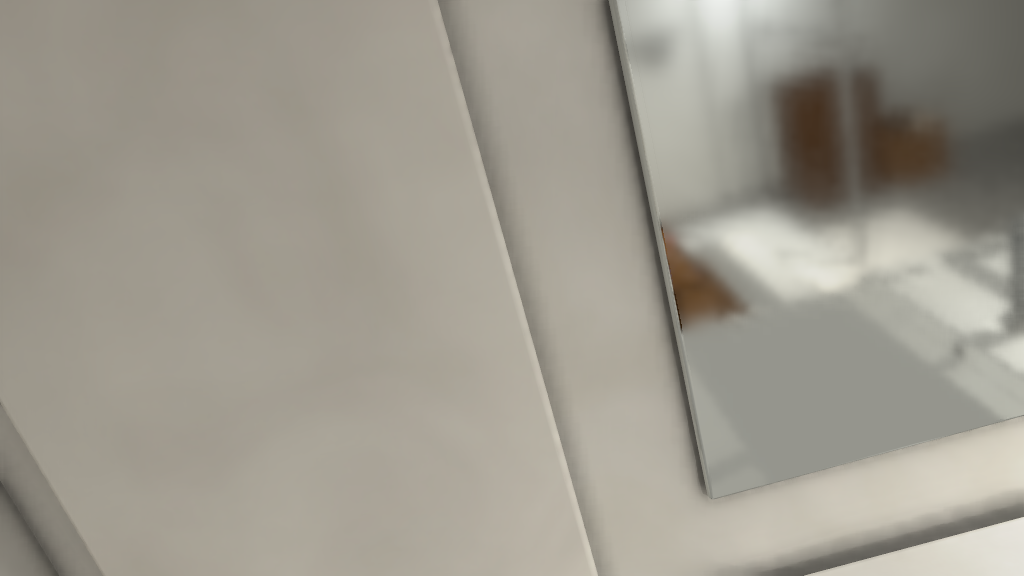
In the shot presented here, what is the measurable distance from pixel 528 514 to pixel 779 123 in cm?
63.4

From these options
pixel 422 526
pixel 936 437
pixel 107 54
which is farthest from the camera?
pixel 936 437

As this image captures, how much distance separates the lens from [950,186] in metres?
1.05

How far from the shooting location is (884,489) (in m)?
1.26

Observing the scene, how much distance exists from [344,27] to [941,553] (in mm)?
1176

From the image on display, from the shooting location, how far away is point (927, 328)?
1.13 m

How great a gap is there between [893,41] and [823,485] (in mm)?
689

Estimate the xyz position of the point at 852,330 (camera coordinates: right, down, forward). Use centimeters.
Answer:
(49.5, 6.2, 112.1)

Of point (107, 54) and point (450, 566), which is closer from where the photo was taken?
point (107, 54)

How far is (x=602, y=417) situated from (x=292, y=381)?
1.512 feet

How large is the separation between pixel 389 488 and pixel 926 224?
2.718 feet

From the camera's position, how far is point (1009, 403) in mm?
1191

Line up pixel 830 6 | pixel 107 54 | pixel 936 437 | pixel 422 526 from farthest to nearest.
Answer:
pixel 936 437 → pixel 422 526 → pixel 830 6 → pixel 107 54

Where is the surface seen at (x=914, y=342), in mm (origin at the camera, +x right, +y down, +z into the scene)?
(593, 80, 1137)

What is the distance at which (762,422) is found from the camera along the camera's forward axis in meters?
1.17

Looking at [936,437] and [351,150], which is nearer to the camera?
[351,150]

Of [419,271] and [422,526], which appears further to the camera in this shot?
[422,526]

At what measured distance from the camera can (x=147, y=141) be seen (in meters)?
0.87

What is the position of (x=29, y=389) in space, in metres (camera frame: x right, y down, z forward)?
(-0.604, 0.127, 0.967)

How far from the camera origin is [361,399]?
1011 mm

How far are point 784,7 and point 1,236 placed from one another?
38.26 inches

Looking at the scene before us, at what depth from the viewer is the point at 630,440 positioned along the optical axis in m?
1.19

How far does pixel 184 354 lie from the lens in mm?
967
